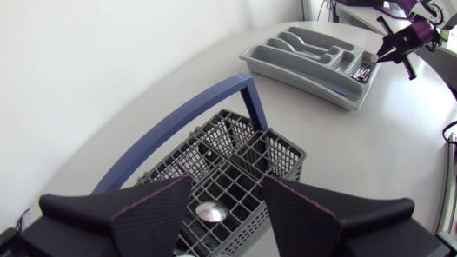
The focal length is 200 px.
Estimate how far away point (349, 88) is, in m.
0.407
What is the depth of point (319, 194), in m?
0.061
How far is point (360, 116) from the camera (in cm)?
36.5
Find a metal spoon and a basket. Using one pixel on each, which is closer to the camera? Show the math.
Metal spoon: at (211, 210), depth ≈ 17.6 cm
Basket: at (236, 157), depth ≈ 23.5 cm
Depths: 17.6 < 23.5
Answer: metal spoon
